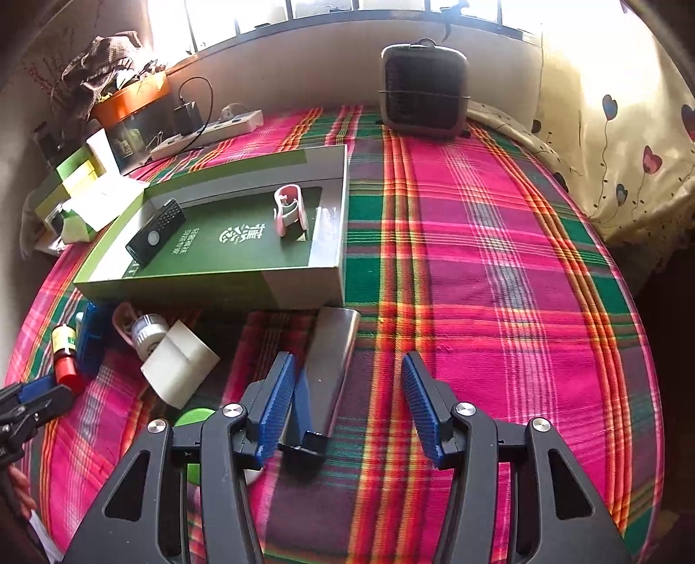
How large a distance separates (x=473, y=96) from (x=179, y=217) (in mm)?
539

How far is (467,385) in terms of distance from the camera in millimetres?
116

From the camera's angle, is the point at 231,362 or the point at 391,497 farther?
the point at 231,362

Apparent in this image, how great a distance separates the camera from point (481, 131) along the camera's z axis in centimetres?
33.3

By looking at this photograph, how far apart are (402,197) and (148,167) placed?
531 mm

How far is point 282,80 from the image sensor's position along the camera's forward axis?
44.1cm

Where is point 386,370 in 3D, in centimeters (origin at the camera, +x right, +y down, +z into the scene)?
(2.0, 3.9, 12.6)

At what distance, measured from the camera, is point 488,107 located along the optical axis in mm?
365

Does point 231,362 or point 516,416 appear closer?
point 516,416

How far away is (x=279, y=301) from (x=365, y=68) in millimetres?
521

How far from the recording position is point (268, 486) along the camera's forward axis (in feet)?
0.31

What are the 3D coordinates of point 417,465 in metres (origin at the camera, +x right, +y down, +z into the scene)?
(0.031, 0.076, 0.096)

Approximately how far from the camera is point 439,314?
0.14 meters

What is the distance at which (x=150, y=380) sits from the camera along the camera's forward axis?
0.359 feet

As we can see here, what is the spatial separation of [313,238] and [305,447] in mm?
137

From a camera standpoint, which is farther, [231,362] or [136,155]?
[136,155]

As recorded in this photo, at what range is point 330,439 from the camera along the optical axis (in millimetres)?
108

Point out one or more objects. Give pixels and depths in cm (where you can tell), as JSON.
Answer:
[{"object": "green-topped knob", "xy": [193, 419]}, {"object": "grey flat bar", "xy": [330, 369], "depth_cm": 11.9}, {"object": "pink clip", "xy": [289, 208], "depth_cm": 19.2}, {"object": "power strip", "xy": [209, 132], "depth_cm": 38.8}, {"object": "green open box", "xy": [304, 286], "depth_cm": 13.4}, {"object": "white plug", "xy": [178, 367], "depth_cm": 11.4}]
